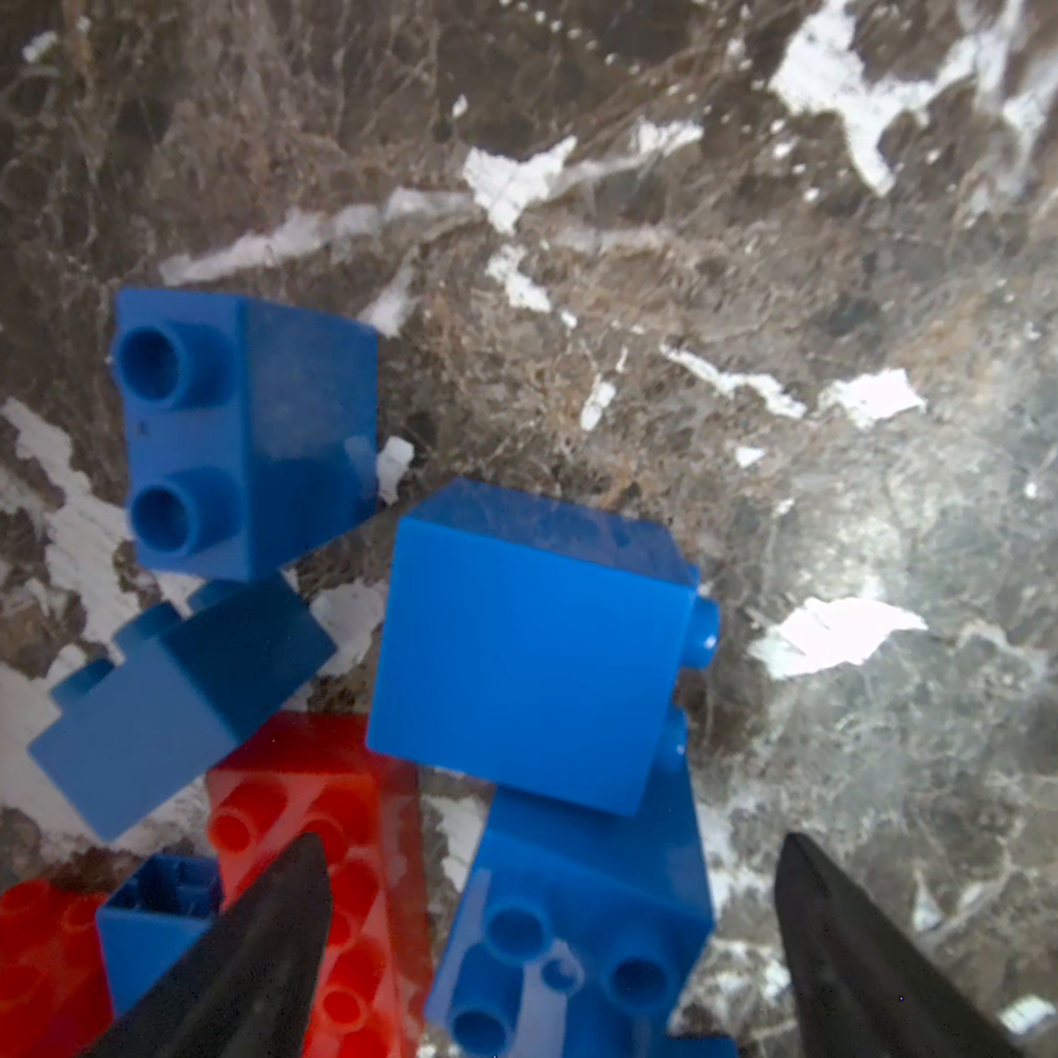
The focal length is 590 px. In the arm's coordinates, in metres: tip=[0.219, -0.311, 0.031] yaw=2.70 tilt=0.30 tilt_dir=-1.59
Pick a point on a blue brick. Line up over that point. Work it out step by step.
Blue brick: pixel (160, 714)
Where the gripper would land: (550, 862)
Offset right in the image ≈ -0.056 m
Offset up in the image ≈ 0.027 m
Image right, in the arm's axes = (cos(yaw), sin(yaw)) = (cos(2.70), sin(2.70)) = (-0.904, 0.427)
Image up, in the arm's axes = (-sin(yaw), cos(yaw)) = (-0.427, -0.904)
Move = offset right · image right + offset up · image up = -0.056 · (-0.904, 0.427) + 0.027 · (-0.427, -0.904) = (0.039, -0.048) m
New position = tip + move = (0.219, -0.311) + (0.039, -0.048) = (0.258, -0.359) m
Length of the move = √(0.039² + (-0.048)²) = 0.062 m
Lined up to begin with (within 0.02 m)? 0.062 ≥ 0.02, so no
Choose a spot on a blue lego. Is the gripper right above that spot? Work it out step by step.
Blue lego: pixel (547, 614)
Where the gripper would land: (550, 862)
Offset right in the image ≈ 0.001 m
Offset up in the image ≈ 0.042 m
Image right, in the arm's axes = (cos(yaw), sin(yaw)) = (cos(2.70), sin(2.70)) = (-0.904, 0.427)
Image up, in the arm's axes = (-sin(yaw), cos(yaw)) = (-0.427, -0.904)
Move = offset right · image right + offset up · image up = 0.001 · (-0.904, 0.427) + 0.042 · (-0.427, -0.904) = (-0.019, -0.038) m
New position = tip + move = (0.219, -0.311) + (-0.019, -0.038) = (0.200, -0.349) m
Length of the move = √((-0.019)² + (-0.038)²) = 0.042 m
Lined up (within 0.02 m)? 0.042 ≥ 0.02, so no
